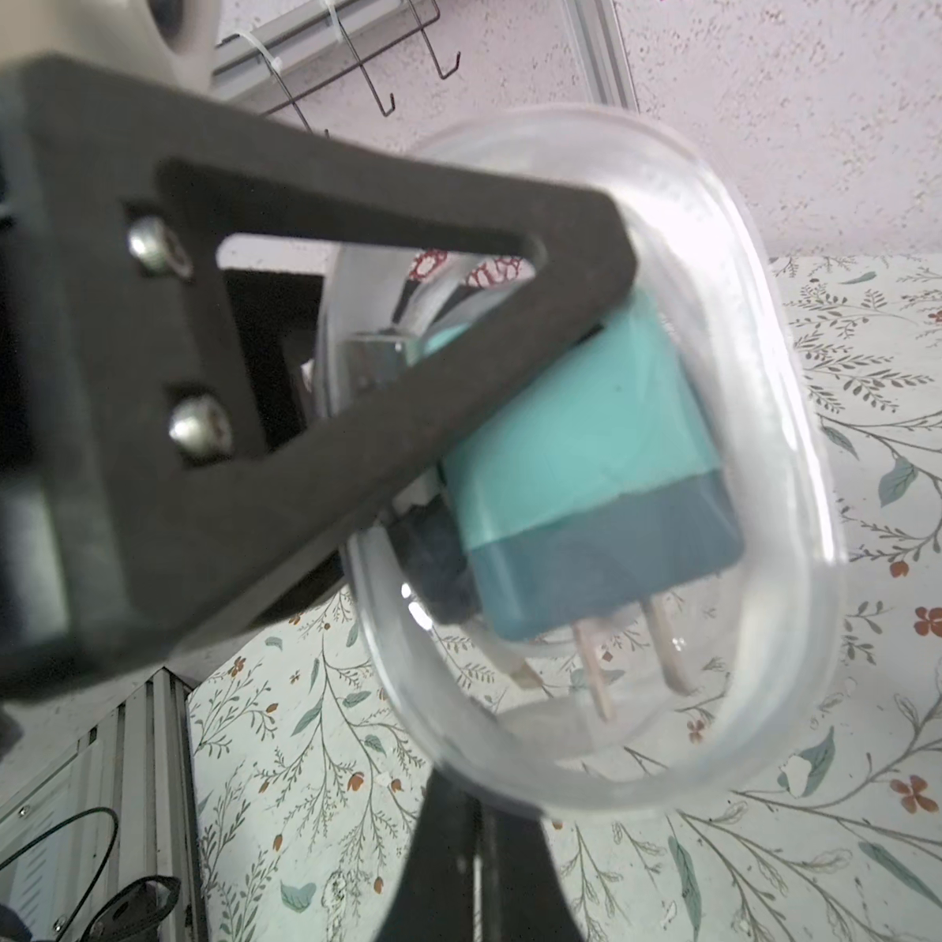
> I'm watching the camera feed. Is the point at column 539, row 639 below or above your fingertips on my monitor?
above
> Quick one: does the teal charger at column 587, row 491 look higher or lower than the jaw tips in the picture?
higher
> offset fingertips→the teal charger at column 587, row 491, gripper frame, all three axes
right 14 millimetres; up 53 millimetres; back 0 millimetres
